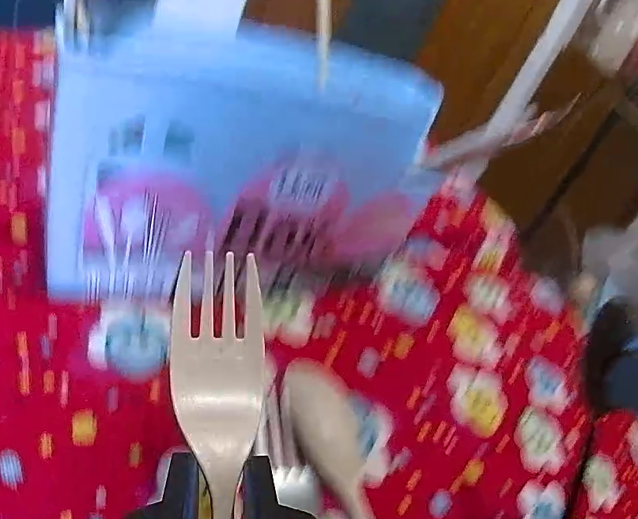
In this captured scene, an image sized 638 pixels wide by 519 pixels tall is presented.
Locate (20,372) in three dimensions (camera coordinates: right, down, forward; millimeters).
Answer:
(-113, 40, 157)

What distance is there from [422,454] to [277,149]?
14.6 cm

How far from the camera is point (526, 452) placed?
0.783ft

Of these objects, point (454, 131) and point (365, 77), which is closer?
point (365, 77)

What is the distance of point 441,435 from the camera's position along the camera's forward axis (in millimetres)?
222

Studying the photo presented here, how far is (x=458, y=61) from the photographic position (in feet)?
4.793

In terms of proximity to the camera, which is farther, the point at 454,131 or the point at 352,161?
the point at 454,131

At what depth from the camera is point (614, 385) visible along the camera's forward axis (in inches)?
5.48

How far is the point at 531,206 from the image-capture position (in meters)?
1.261

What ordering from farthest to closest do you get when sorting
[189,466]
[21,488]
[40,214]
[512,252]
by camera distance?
[512,252] → [40,214] → [21,488] → [189,466]

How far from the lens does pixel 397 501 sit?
186 millimetres

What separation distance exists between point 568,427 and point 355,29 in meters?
1.441

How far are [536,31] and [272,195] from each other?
153.8 centimetres

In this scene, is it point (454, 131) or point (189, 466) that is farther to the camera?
point (454, 131)

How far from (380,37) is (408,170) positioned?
4.596ft

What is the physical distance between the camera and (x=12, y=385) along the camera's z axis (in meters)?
0.151

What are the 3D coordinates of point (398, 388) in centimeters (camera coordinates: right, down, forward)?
(4.0, 6.1, 23.2)

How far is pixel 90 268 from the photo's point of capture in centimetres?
19.1

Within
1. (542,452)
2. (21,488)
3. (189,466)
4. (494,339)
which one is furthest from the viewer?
(494,339)

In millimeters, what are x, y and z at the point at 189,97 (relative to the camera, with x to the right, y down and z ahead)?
(-42, -57, 159)

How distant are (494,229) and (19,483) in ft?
1.344

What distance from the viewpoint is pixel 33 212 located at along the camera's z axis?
0.221 m

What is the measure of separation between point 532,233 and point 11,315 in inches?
27.94
